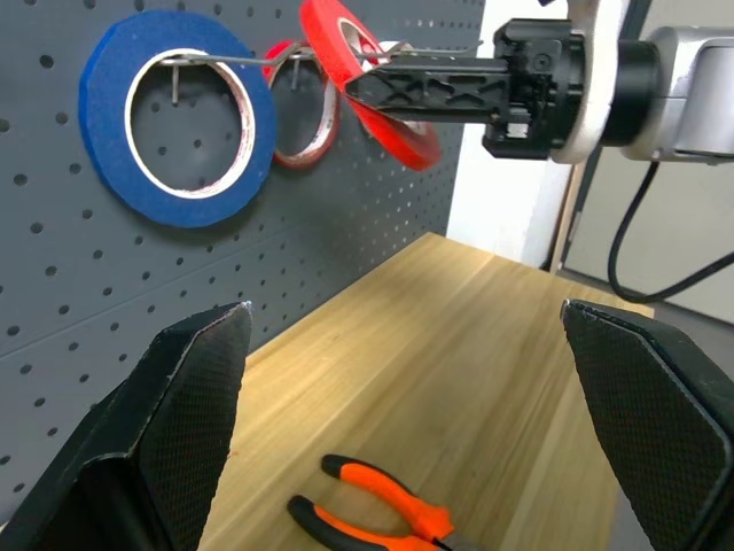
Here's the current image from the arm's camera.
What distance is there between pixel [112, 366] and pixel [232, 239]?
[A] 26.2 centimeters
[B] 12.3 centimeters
B
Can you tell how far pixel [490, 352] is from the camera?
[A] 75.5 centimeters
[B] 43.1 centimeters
B
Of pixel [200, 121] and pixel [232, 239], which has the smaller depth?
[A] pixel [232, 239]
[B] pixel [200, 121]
B
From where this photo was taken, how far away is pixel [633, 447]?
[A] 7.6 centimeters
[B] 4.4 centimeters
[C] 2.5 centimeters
A
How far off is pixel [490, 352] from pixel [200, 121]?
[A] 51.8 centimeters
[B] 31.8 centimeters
B
